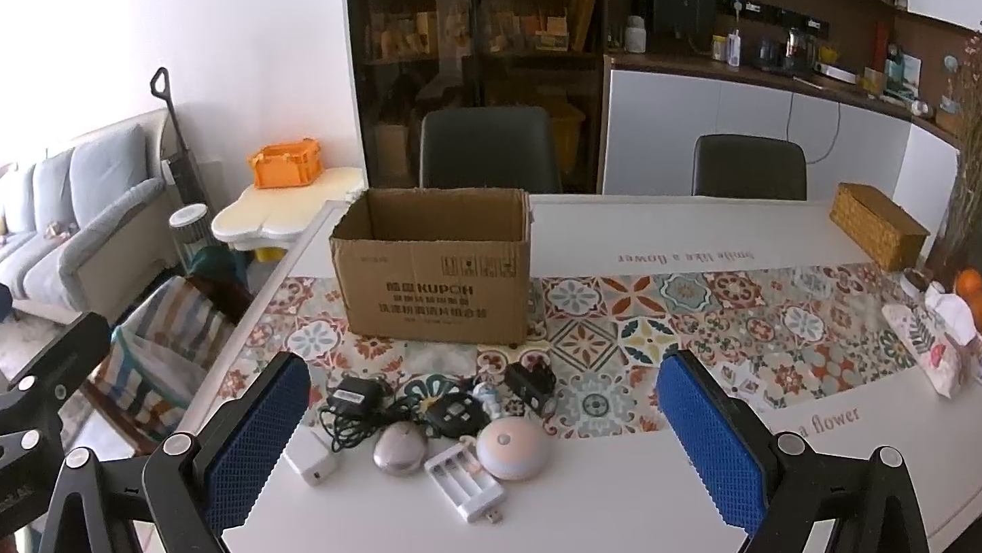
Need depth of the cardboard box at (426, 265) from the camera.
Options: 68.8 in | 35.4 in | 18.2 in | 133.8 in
18.2 in
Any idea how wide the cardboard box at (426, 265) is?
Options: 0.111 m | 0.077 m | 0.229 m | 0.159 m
0.229 m
